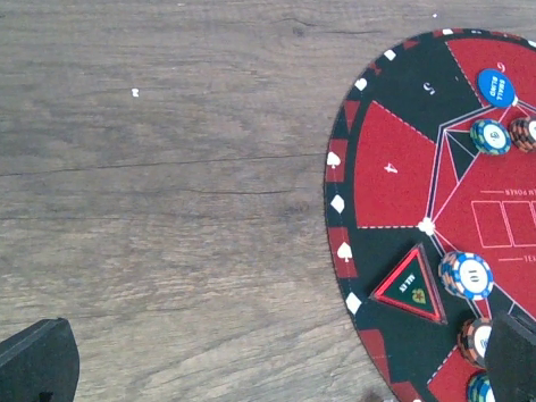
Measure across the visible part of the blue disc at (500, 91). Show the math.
True size ≈ 4.8 cm
Edges: (481, 72), (511, 103)
Apparent size = √((511 − 481)² + (103 − 72)²) = 43 px
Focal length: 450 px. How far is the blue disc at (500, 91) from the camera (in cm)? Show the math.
Distance = focal length × true size / apparent size = 450 × 4.8 / 43 = 50.2 cm
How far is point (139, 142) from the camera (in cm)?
35.9
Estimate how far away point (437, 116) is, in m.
0.458
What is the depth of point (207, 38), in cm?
41.5
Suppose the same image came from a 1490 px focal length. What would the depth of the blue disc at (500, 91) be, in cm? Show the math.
Distance = focal length × true size / apparent size = 1490 × 4.8 / 43 = 166.3 cm
